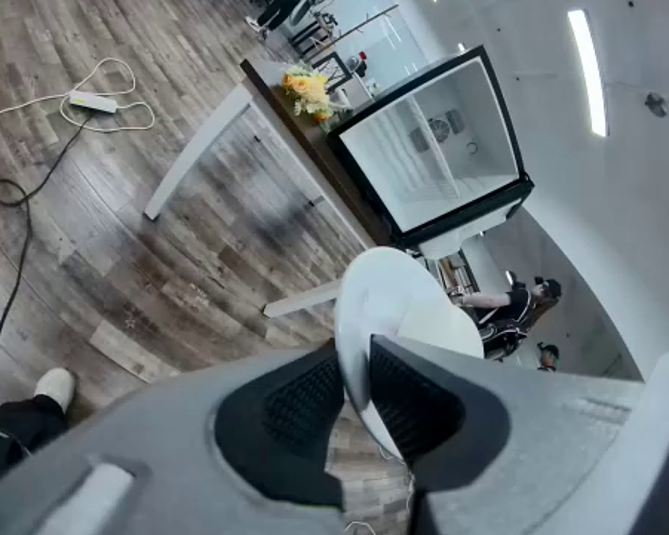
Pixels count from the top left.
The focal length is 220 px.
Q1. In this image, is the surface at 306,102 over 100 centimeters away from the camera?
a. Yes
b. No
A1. b. No

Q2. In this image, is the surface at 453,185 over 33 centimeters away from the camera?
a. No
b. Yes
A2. b. Yes

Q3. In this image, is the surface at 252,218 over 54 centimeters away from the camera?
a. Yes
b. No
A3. a. Yes

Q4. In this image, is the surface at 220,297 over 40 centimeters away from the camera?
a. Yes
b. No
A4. a. Yes

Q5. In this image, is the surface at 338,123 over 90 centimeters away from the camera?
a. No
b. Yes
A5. a. No

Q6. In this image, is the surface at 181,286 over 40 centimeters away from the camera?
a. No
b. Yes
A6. b. Yes

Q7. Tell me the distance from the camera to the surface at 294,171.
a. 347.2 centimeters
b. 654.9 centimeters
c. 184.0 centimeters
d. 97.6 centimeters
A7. c. 184.0 centimeters

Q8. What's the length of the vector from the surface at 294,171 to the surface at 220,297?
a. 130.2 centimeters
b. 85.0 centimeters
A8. a. 130.2 centimeters

